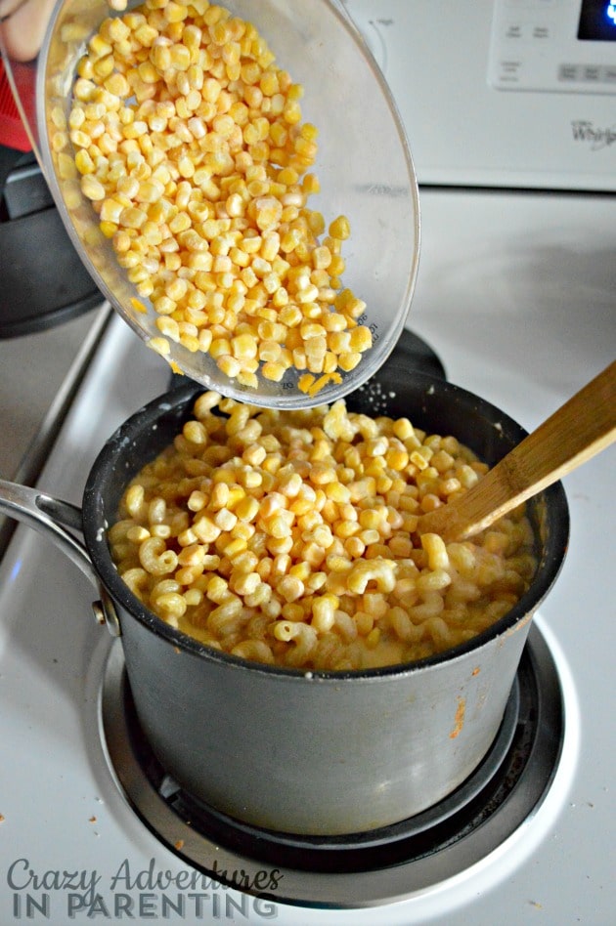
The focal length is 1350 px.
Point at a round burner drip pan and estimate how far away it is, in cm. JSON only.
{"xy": [355, 853], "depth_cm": 64.6}
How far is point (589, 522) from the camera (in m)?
0.778
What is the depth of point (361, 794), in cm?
62.5
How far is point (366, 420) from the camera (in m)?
0.760
